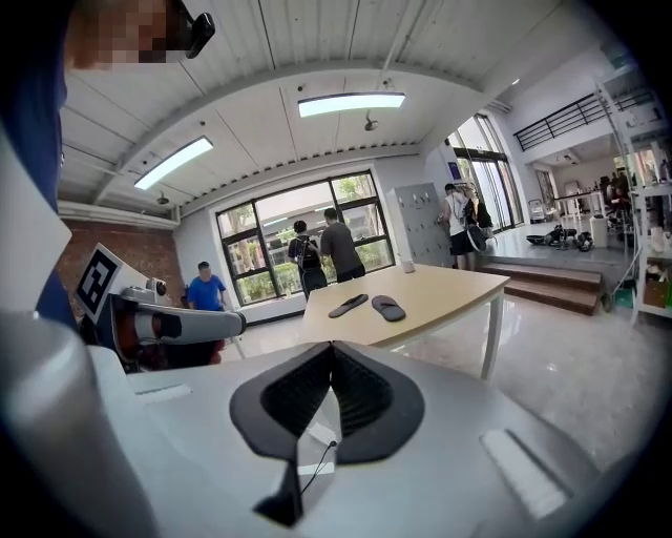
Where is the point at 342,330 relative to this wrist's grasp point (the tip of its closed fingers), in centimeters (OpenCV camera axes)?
(4.2, 21.1, 48.8)

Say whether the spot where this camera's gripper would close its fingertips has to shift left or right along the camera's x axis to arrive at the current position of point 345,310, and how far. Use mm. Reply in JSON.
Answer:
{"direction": "right", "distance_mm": 67}

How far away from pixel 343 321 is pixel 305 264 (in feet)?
4.54

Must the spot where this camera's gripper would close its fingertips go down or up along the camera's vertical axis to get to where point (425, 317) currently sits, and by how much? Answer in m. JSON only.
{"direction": "down", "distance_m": 0.142}

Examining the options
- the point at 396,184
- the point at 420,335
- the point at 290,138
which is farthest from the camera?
the point at 396,184

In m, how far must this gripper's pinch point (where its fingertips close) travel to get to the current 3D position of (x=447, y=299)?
0.66

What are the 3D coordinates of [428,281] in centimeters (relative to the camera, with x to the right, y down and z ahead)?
(55.5, 10.4, 84.3)

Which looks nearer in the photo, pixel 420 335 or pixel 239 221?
pixel 420 335

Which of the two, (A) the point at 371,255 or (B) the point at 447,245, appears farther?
(A) the point at 371,255

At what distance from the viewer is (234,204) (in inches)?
113.44

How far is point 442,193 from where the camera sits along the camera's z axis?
2.94 meters

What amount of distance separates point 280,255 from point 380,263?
2.08 metres

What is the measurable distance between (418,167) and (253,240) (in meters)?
3.83

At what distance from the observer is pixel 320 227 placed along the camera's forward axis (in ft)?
10.35

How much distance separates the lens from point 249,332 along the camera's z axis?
2.51 m

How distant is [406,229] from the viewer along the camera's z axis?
2509mm

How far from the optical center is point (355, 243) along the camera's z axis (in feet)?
10.54

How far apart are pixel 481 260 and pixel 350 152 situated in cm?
301.5

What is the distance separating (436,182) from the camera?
115.09 inches

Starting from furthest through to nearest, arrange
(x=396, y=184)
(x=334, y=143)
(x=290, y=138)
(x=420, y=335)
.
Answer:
(x=396, y=184) → (x=334, y=143) → (x=290, y=138) → (x=420, y=335)

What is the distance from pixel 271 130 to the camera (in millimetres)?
1655

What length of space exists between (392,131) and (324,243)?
7.891 feet

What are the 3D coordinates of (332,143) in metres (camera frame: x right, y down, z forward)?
(-0.027, -2.059, 2.341)

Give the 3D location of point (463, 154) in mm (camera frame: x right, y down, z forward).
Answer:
(3509, -2936, 3061)

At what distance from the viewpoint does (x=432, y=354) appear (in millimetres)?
1082

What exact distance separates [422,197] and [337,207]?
162.0 cm

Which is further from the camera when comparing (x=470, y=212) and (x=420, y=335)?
(x=470, y=212)
